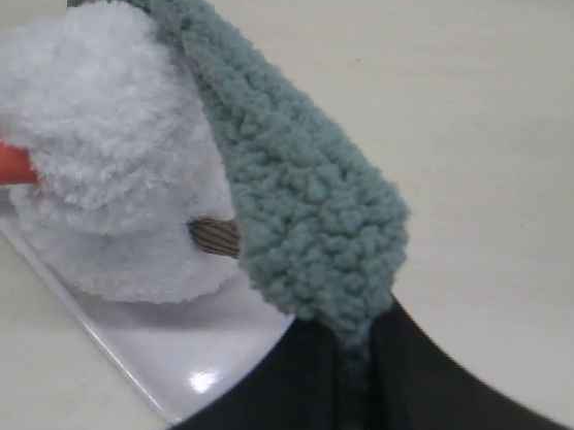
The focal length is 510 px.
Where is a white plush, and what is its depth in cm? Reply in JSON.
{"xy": [99, 100], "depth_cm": 20.4}
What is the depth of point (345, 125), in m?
0.445
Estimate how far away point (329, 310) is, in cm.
9.6
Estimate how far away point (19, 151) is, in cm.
20.9
